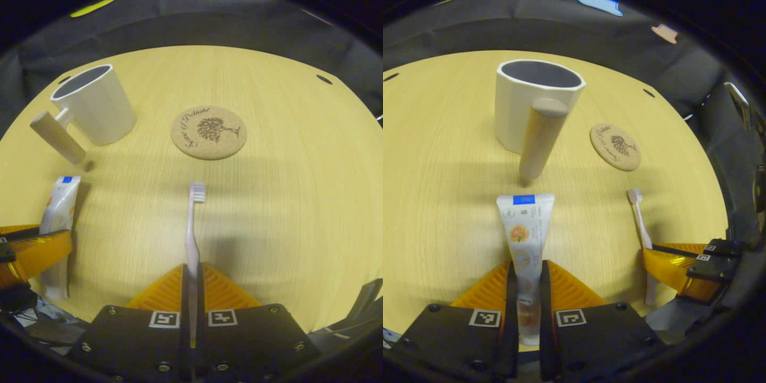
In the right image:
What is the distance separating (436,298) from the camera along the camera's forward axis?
0.091m

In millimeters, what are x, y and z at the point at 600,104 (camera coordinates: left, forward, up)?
(-64, 295, 191)

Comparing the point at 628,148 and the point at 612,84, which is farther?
the point at 612,84

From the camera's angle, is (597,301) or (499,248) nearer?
(597,301)

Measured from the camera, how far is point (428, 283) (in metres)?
0.094

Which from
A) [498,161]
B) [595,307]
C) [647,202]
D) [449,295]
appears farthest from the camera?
[647,202]

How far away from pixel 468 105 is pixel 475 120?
0.045m

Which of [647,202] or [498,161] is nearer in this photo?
[498,161]

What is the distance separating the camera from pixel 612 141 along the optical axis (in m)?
0.248

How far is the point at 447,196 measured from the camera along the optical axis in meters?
0.133

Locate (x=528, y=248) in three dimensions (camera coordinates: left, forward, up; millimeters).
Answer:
(29, 104, -43)

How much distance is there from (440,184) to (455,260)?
0.090 metres

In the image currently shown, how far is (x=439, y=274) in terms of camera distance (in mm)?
104

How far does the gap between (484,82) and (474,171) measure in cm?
21.3

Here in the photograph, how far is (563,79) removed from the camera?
0.464 ft

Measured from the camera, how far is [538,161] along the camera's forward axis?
0.428 ft

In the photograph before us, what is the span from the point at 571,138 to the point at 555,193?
0.094 m

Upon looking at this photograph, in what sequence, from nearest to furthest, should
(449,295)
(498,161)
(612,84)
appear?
(449,295) → (498,161) → (612,84)

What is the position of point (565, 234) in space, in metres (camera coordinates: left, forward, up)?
(0.008, 0.169, -0.049)

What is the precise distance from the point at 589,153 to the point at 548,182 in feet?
0.252

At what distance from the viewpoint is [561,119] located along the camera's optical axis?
9.4 centimetres

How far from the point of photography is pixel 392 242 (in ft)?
0.290
